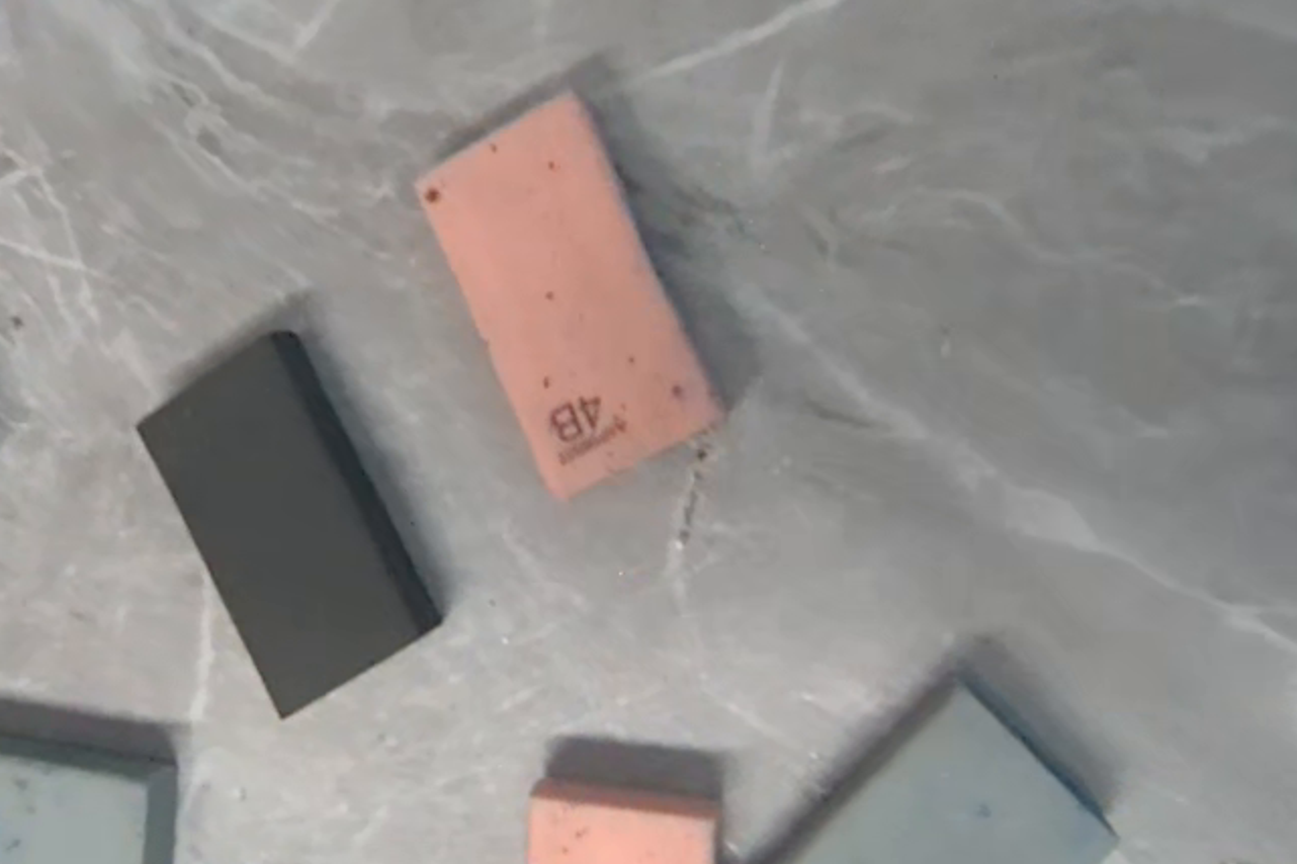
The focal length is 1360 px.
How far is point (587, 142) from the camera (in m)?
0.175
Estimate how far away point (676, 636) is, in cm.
18.4
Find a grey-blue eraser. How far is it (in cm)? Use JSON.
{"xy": [958, 844], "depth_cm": 16.7}
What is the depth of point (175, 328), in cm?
20.1
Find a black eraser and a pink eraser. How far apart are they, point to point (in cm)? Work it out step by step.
Black eraser: pixel (324, 599), depth ≈ 18.7 cm
Pink eraser: pixel (567, 304), depth ≈ 17.6 cm
Offset across the image ≈ 4.9 cm
Depth offset = 18.7 - 17.6 = 1.1 cm
Straight-line distance = √(offset across the image² + depth offset²) = √(4.9² + 1.1²) = 5.0 cm
